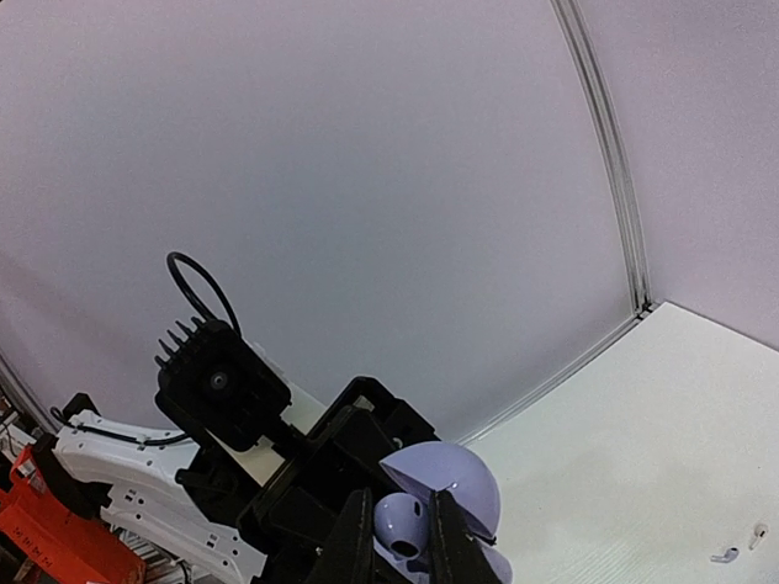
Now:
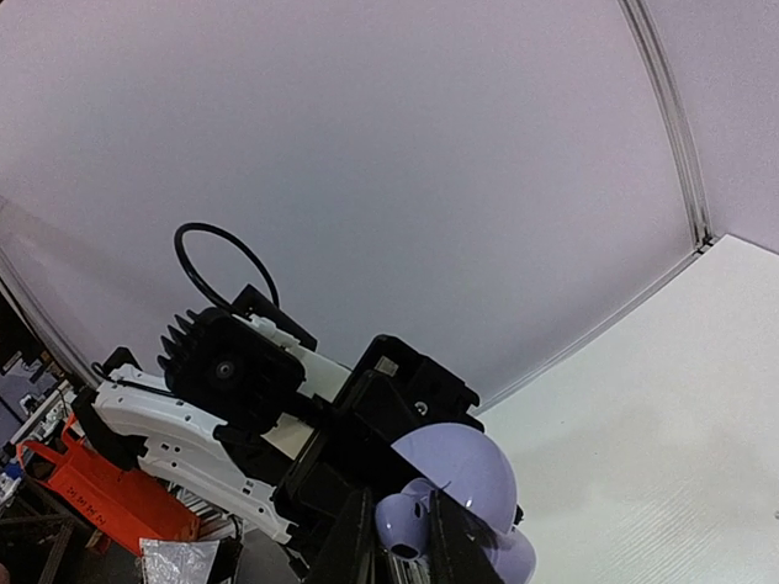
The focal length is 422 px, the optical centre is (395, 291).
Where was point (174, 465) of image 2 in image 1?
[138, 517]
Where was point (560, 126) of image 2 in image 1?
[516, 199]
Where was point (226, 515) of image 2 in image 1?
[174, 561]
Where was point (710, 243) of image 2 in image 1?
[649, 309]
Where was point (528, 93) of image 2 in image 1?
[488, 166]
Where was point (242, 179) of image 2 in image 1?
[209, 234]
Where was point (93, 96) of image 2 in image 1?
[66, 131]
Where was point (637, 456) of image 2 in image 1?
[581, 509]
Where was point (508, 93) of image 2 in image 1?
[470, 166]
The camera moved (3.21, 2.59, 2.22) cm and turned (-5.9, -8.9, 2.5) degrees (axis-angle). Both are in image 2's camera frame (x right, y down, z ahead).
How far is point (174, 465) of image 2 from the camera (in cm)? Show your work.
Match in image 1: (138, 517)
Lens distortion: too large to triangulate
Depth ≈ 39.8 cm
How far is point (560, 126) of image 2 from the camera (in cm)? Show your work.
Match in image 1: (516, 199)
Lens distortion: too large to triangulate
Depth ≈ 54.8 cm
